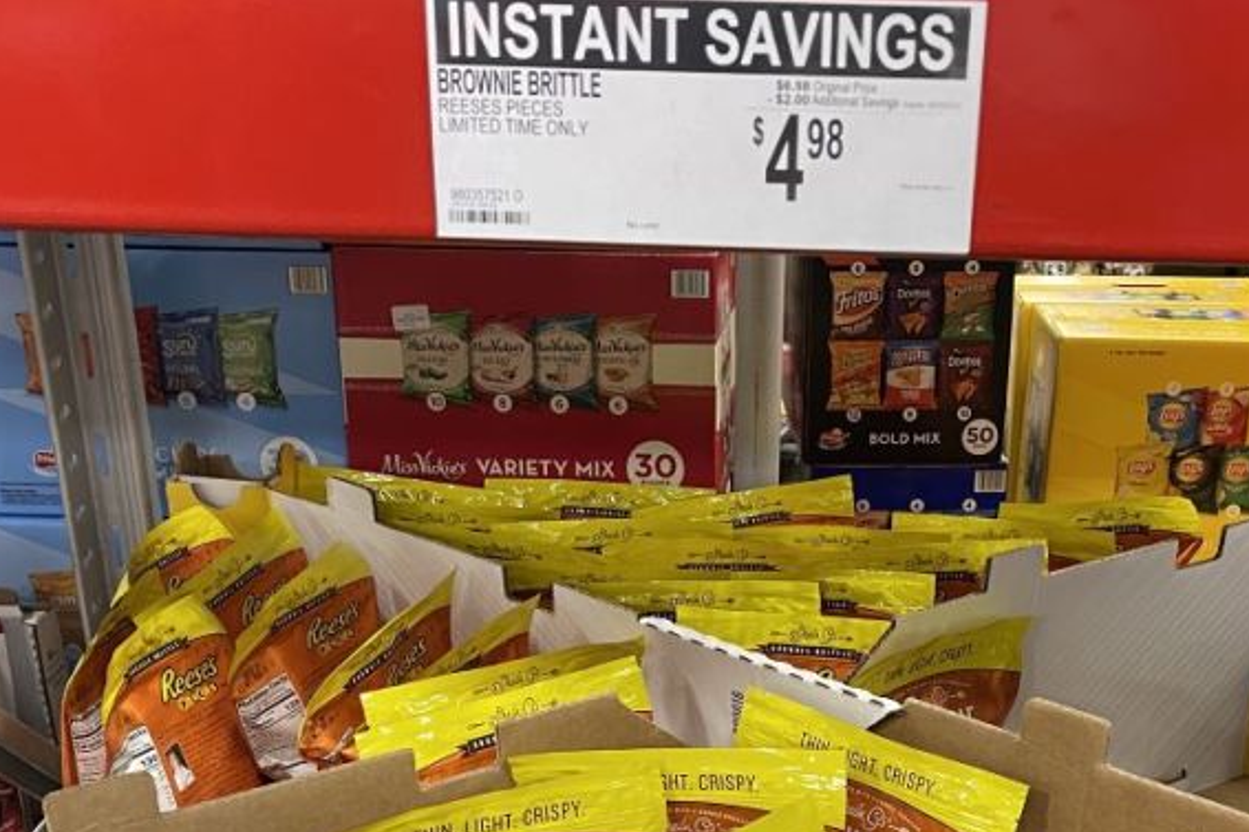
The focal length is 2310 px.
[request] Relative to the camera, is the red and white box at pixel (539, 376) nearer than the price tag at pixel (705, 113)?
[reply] No
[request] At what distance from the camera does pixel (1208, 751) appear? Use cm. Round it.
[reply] 166 cm
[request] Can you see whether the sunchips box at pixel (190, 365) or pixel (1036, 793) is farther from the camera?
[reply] The sunchips box at pixel (190, 365)
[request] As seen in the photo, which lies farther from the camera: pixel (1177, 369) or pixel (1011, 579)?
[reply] Pixel (1177, 369)
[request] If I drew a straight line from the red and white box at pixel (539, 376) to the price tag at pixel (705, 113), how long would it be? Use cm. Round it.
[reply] 124 cm
